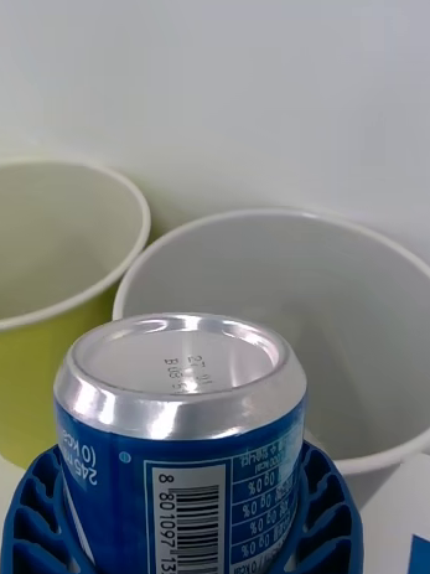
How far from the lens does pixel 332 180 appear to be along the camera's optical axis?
344 millimetres

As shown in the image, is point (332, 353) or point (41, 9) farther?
point (332, 353)

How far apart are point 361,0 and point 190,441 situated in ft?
0.90

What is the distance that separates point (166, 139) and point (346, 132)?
0.13 metres

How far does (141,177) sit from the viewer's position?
1.325 ft

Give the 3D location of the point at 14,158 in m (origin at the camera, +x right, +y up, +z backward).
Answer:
(-0.184, 0.119, -0.435)

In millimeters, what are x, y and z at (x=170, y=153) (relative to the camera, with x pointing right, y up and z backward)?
(-35, 104, -377)

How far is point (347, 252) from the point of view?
1.161ft

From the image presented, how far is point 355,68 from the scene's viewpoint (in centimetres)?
29.3

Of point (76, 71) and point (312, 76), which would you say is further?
point (76, 71)

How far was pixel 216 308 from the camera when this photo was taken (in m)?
0.39

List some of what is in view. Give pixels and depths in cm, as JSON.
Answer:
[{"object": "light green bin", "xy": [9, 285], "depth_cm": 43.2}, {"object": "gray bin", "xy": [299, 335], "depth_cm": 41.2}, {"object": "can", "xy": [184, 446], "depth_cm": 8.3}]

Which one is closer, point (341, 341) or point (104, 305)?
point (104, 305)

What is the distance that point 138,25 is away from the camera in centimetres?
32.1

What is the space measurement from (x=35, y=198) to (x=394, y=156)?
0.937 ft

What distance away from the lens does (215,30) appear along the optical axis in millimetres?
306

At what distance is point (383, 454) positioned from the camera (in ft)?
0.73

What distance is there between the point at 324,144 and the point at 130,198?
145 mm
